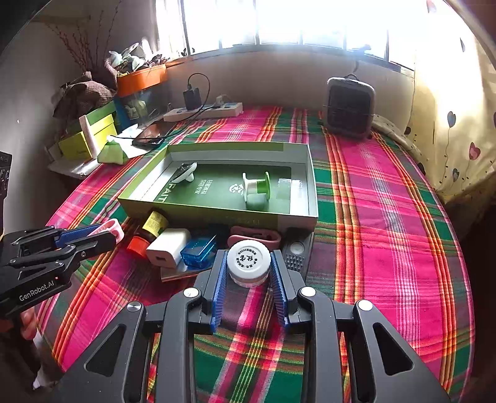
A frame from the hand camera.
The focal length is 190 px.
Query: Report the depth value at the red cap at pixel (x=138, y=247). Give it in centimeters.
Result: About 16.3 centimeters.
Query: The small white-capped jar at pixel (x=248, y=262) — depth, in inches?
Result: About 4.3 inches.
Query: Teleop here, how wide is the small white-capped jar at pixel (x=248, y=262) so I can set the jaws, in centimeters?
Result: About 2.5 centimeters.
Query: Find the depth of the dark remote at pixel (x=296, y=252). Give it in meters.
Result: About 0.155 meters.
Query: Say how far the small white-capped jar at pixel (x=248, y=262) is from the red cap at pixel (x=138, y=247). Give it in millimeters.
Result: About 120 millimeters.
